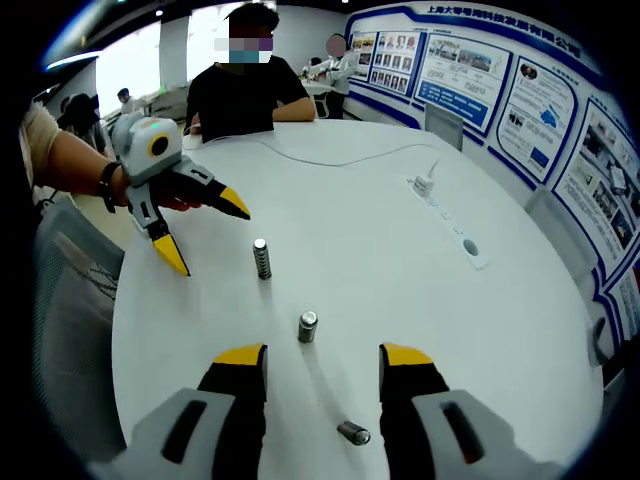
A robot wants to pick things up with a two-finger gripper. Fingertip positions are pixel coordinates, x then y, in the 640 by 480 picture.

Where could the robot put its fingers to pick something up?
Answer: [[246, 258], [279, 265]]

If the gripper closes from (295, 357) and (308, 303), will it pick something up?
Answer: Yes

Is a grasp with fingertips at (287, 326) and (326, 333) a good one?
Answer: Yes

